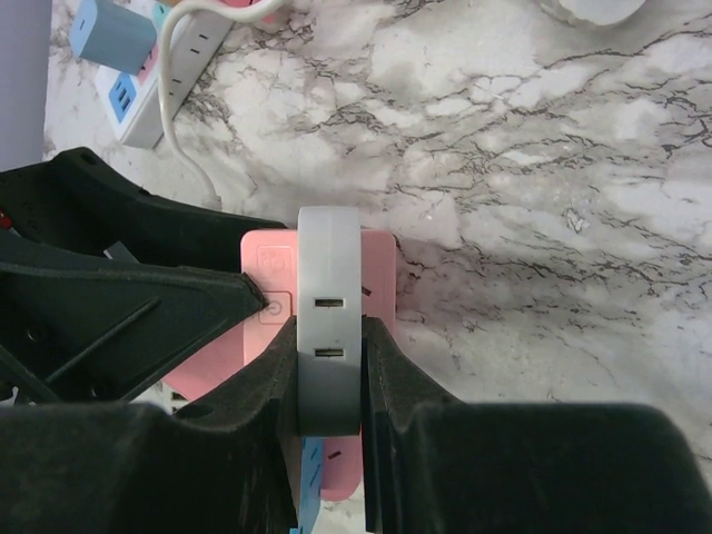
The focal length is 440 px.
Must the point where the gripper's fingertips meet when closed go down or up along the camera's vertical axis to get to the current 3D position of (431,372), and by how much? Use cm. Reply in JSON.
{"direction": "down", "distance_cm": 3.5}

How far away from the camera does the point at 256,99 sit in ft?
1.00

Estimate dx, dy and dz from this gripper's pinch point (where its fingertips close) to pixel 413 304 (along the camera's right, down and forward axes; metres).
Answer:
(0.035, -0.001, 0.089)

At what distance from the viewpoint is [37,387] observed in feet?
0.50

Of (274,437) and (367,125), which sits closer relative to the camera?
(274,437)

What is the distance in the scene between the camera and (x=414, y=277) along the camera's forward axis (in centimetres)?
23.7

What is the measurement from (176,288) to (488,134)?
157 mm

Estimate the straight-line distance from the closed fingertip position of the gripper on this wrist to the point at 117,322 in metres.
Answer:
0.08

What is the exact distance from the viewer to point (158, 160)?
38.0 cm

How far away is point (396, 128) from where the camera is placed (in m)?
0.24

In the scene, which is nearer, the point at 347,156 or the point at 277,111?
the point at 347,156

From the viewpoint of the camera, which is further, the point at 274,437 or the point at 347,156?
the point at 347,156

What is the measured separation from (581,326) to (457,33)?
0.15 meters

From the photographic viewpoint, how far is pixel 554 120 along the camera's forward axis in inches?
7.57

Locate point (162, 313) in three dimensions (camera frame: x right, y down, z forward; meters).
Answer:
(-0.072, 0.016, 0.158)

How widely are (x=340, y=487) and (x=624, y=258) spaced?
151mm

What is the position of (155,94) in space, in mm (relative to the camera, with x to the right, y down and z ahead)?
(-158, -136, 334)

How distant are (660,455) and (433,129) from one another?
21.4 cm

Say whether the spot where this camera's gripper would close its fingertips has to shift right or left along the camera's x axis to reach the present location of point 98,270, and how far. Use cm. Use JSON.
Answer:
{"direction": "left", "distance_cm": 8.5}

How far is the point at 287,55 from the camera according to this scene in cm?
28.5

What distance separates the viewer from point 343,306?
0.357 feet

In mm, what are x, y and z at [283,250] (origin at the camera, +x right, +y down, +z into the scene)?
(-29, -7, 163)

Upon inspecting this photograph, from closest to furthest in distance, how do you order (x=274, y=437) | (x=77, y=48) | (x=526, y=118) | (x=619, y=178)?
(x=274, y=437) < (x=619, y=178) < (x=526, y=118) < (x=77, y=48)

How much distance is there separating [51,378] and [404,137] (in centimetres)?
19.3

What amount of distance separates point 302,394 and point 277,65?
0.825ft

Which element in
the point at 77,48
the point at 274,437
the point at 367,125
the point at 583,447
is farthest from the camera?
the point at 77,48

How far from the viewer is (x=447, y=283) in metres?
0.23
